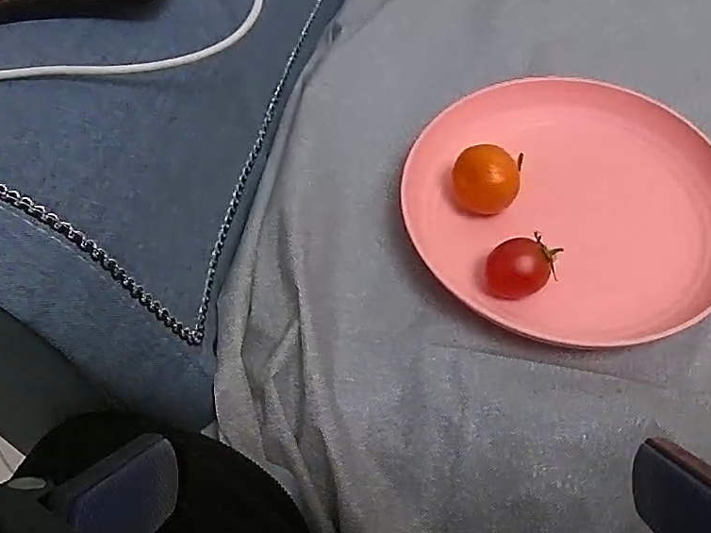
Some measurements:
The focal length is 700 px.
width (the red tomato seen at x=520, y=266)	3.2cm.
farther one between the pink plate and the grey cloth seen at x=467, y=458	The pink plate.
